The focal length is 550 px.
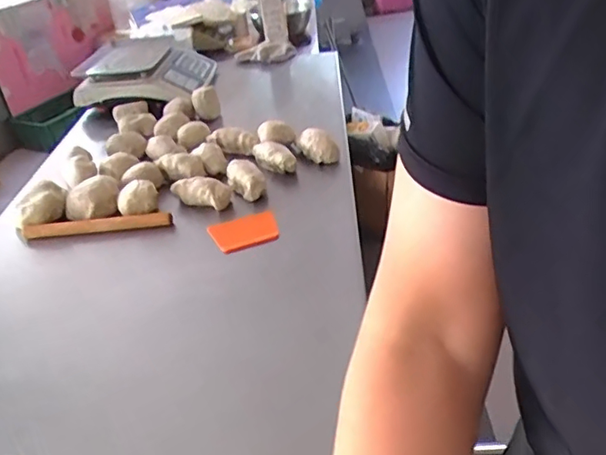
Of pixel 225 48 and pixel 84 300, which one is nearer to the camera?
pixel 84 300

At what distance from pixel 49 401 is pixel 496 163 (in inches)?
28.91

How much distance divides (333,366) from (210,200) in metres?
0.452

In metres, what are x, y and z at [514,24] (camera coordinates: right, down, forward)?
(0.091, -0.088, 0.239)

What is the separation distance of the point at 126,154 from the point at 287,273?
0.586 m

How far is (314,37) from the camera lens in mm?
2278

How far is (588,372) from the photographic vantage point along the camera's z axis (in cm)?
27.9

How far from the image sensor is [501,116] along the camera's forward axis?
10.24 inches

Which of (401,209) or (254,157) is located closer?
(401,209)

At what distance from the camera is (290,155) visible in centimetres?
122.8

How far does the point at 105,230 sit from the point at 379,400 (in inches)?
36.43

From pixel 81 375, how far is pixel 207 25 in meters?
1.761

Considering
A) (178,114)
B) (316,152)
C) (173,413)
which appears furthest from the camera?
(178,114)

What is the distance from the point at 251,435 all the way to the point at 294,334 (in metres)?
0.184

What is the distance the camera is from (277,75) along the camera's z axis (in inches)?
76.14

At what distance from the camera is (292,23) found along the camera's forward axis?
7.136 ft

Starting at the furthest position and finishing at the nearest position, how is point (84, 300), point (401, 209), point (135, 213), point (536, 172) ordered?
1. point (135, 213)
2. point (84, 300)
3. point (401, 209)
4. point (536, 172)

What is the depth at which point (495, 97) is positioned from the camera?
25.9cm

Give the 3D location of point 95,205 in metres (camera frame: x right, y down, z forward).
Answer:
(-0.427, -0.045, 1.141)

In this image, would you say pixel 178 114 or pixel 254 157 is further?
pixel 178 114

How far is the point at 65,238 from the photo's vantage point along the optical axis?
3.717ft

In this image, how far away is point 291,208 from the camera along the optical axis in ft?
3.649

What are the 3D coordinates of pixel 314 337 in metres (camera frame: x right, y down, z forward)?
(0.020, 0.184, 0.925)
